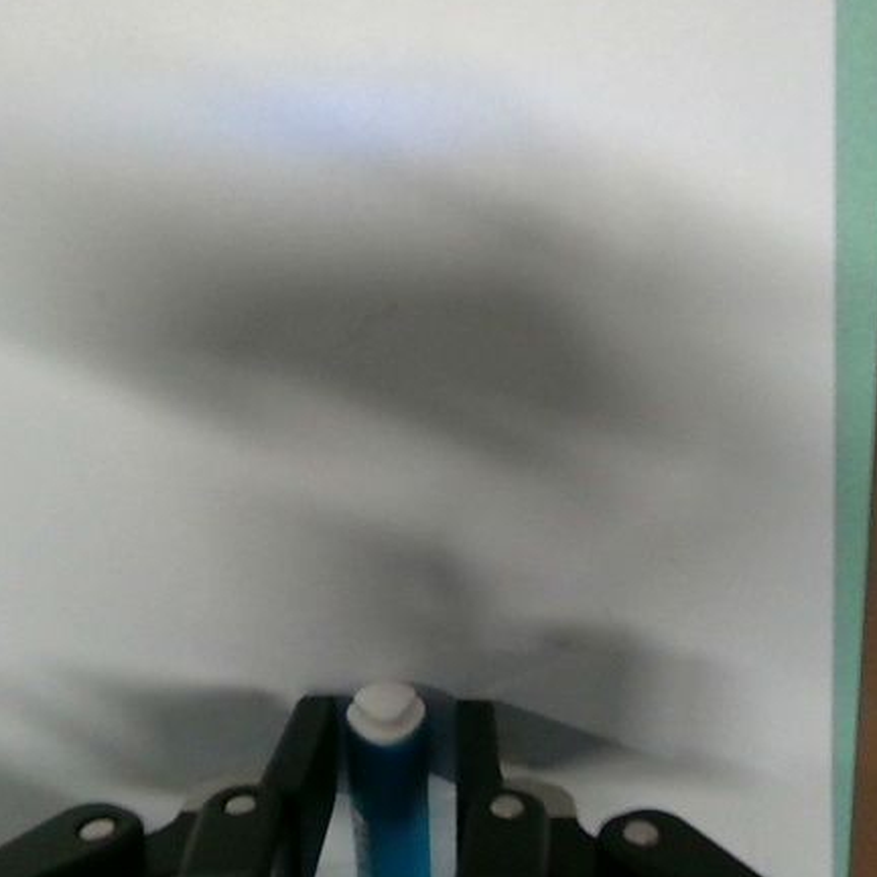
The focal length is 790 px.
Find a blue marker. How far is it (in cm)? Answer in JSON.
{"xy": [388, 829], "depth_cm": 15.3}
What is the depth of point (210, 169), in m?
0.129
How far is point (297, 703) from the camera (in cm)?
15.7
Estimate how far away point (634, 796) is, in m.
0.165
